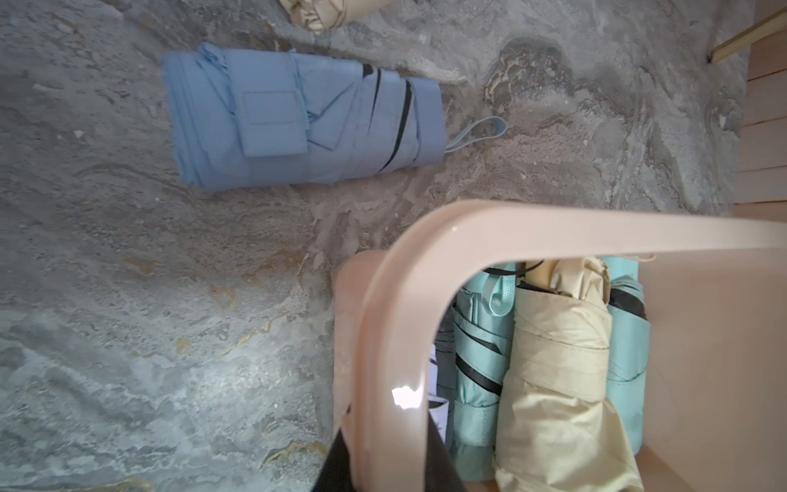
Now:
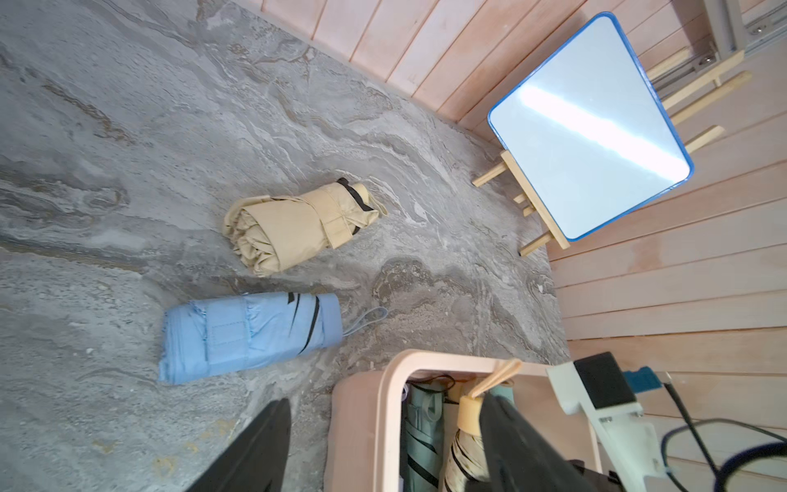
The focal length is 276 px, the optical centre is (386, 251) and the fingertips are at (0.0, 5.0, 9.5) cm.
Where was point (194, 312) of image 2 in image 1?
[205, 61]
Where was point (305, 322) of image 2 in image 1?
[392, 115]
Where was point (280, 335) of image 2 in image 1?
[356, 128]
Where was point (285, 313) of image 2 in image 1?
[361, 89]
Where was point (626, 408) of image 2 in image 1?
out of view
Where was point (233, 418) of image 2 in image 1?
[299, 250]
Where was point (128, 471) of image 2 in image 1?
[180, 298]
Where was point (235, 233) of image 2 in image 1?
out of view
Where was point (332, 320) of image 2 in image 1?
[430, 120]
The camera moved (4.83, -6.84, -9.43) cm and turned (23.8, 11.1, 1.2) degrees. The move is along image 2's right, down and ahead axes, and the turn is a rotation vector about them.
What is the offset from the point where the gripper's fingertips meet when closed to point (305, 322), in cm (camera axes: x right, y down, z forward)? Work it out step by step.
Same point in image 1: (392, 115)
Lens distortion: small, but non-square pixels can throw off triangulation
Depth by eye: about 27.0 cm
Right of the camera: about -7.9 cm
Down from the camera: about 6.5 cm
Offset = (right, down, depth) - fingertips = (-7.9, 6.5, 27.0) - (0.0, 5.0, 9.5) = (-7.9, 1.5, 17.5) cm
Between the fingers? no
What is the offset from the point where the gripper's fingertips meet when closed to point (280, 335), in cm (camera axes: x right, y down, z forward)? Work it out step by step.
Same point in image 1: (356, 128)
Lens distortion: small, but non-square pixels can throw off triangulation
Depth by eye: about 25.0 cm
Right of the camera: about -9.5 cm
Down from the camera: about 7.1 cm
Offset = (right, down, depth) - fingertips = (-9.5, 7.1, 25.0) - (0.0, 5.0, 9.5) = (-9.5, 2.1, 15.5) cm
Between the fingers? no
